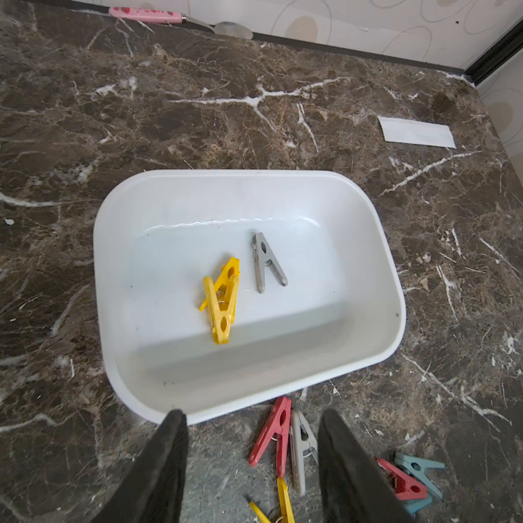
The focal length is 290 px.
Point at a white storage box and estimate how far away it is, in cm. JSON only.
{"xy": [103, 271], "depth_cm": 18.3}
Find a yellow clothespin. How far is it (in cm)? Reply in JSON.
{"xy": [222, 300], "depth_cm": 25.6}
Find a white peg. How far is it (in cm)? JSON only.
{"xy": [298, 456], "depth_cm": 24.3}
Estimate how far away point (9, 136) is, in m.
0.247
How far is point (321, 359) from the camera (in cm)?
26.4
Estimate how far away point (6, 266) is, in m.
0.221
